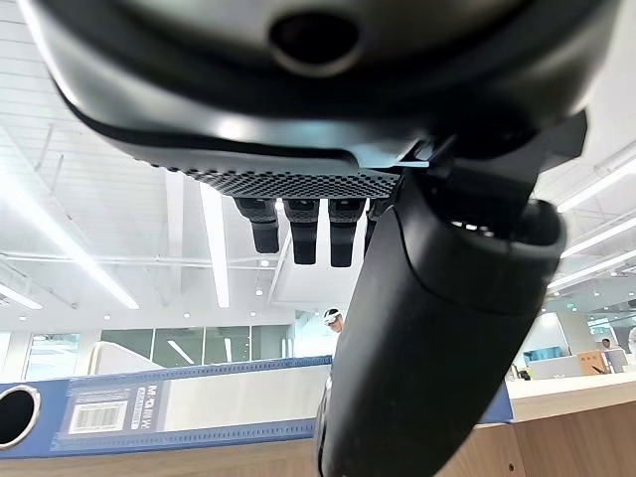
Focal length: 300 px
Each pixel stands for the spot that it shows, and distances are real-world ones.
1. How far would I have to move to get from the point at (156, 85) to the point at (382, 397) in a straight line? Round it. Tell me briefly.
Somewhere around 3 inches.
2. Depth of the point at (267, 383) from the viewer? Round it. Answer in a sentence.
It's 6 inches away.
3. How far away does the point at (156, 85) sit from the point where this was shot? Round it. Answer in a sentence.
The point at (156, 85) sits about 2 inches away.
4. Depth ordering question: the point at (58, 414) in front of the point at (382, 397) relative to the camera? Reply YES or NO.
NO
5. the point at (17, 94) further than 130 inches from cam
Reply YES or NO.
NO
